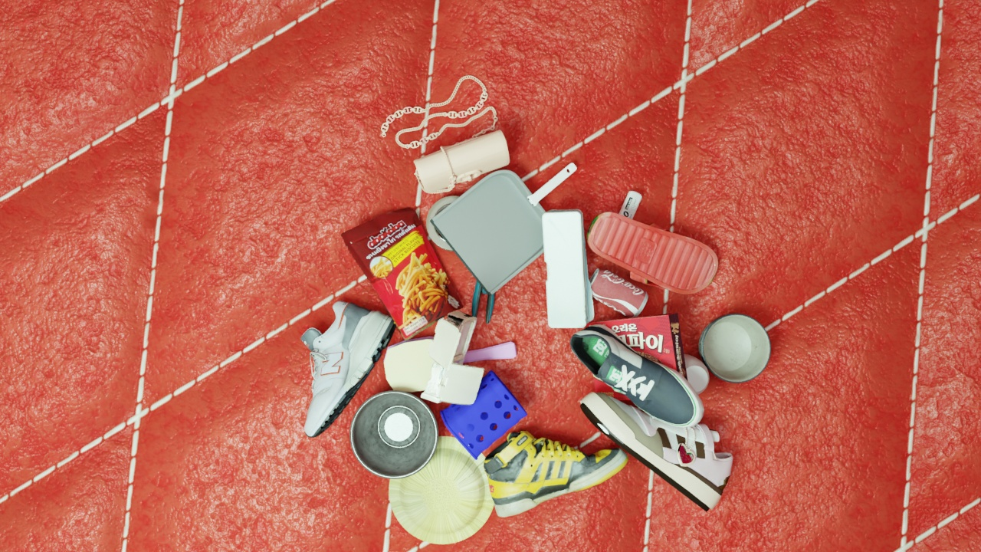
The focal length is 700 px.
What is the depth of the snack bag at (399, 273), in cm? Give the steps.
Edges: (373, 217), (437, 320)
Physical size ≈ 20.5 cm
Apparent size = √((437 − 373)² + (320 − 217)²) = 121 px
Depth = focal length × physical size ÷ apparent size = 700 × 20.5 ÷ 121 = 118.6 cm
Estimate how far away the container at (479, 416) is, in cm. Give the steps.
Edges: (454, 437), (509, 390)
Physical size ≈ 12.0 cm
Apparent size = √((509 − 454)² + (437 − 390)²) = 72 px
Depth = focal length × physical size ÷ apparent size = 700 × 12.0 ÷ 72 = 116.7 cm
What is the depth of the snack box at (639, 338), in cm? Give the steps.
Edges: (596, 324), (679, 324)
Physical size ≈ 13.8 cm
Apparent size = 679 − 596 = 83 px
Depth = focal length × physical size ÷ apparent size = 700 × 13.8 ÷ 83 = 116.4 cm
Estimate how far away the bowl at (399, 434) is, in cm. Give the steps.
Edges: (349, 434), (438, 434)
Physical size ≈ 14.9 cm
Apparent size = 438 − 349 = 89 px
Depth = focal length × physical size ÷ apparent size = 700 × 14.9 ÷ 89 = 117.2 cm
